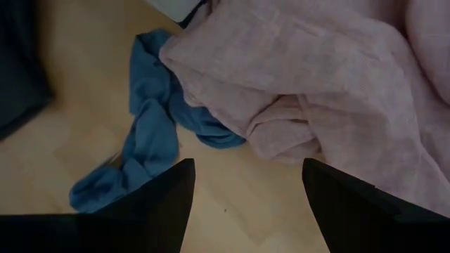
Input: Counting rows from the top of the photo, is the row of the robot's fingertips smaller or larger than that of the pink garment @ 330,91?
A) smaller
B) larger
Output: B
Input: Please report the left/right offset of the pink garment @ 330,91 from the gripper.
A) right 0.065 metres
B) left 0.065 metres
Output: A
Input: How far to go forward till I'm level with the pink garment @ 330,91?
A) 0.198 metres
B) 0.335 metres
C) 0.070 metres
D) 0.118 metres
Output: C
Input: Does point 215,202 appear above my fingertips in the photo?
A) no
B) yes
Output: A
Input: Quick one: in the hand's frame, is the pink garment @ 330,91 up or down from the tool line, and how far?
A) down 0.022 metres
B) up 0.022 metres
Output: B
